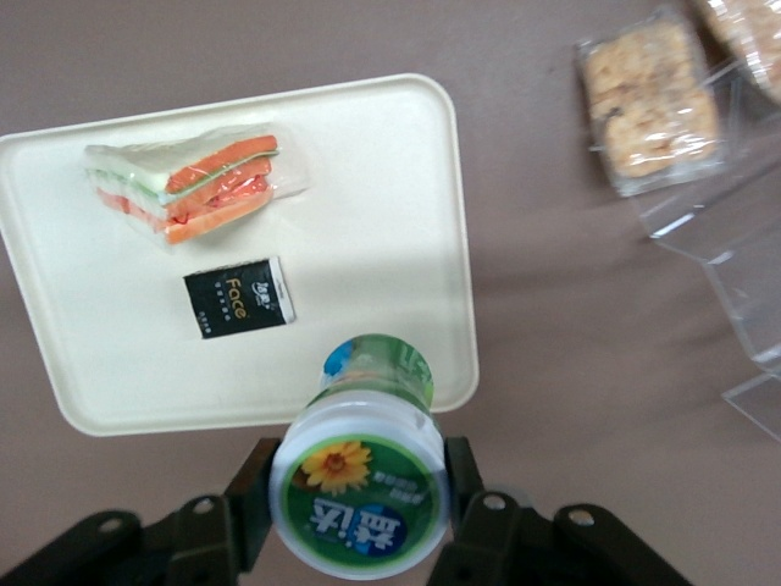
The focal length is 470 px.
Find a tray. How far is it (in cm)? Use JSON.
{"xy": [370, 244], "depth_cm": 37.8}
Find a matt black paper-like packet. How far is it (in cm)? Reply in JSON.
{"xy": [242, 298], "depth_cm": 36.7}
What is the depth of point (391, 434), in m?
0.131
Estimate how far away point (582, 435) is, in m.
0.406
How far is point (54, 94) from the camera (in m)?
0.370
